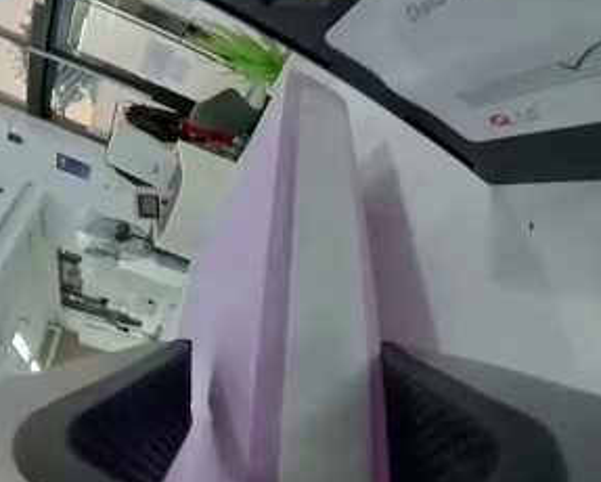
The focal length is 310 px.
By my estimate, the spot at (42,84) is 271 centimeters from the camera.
The spot at (21,248) appears at a camera distance of 358 centimeters.
Straight-line distance, the spot at (42,84) to the spot at (93,40): 93 centimeters.
